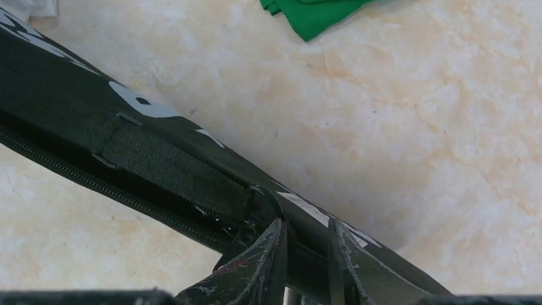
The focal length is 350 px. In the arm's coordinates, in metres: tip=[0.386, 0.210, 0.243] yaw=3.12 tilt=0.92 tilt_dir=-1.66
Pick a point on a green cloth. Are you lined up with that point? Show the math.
Green cloth: at (316, 5)
Going straight down, the gripper lands at: (306, 223)
Gap right in the picture ~ 0.022 m
Gap up in the picture ~ 0.213 m
Picture right, in the arm's axes = (cos(yaw), sin(yaw)) = (cos(3.12), sin(3.12)) = (-1.000, 0.022)
Picture up, in the arm's axes = (-sin(yaw), cos(yaw)) = (-0.022, -1.000)
Move = gap right * picture right + gap up * picture up = 0.022 * (-1.000, 0.022) + 0.213 * (-0.022, -1.000) = (-0.027, -0.213) m
New position = tip + move = (0.386, 0.210) + (-0.027, -0.213) = (0.359, -0.003) m
Distance to move = sqrt((-0.027)**2 + (-0.213)**2) = 0.215 m
Lined up (within 0.02 m)? 0.215 >= 0.02, so no
